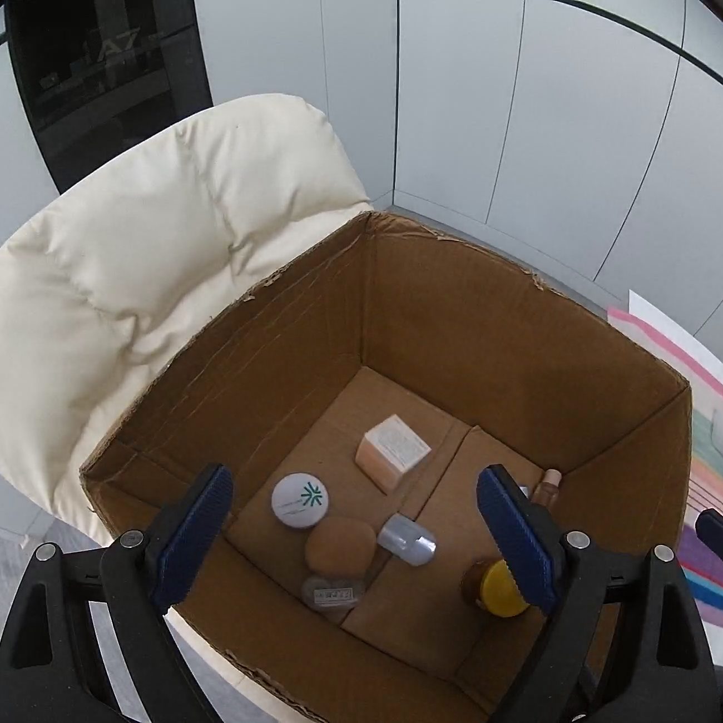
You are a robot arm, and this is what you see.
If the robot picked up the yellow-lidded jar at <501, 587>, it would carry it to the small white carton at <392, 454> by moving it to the left in the frame.
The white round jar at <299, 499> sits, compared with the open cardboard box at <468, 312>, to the left in the photo.
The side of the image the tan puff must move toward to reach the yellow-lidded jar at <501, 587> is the right.
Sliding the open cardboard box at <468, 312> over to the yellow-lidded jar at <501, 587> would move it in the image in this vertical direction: down.
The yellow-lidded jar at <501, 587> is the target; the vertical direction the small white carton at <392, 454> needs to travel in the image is down.
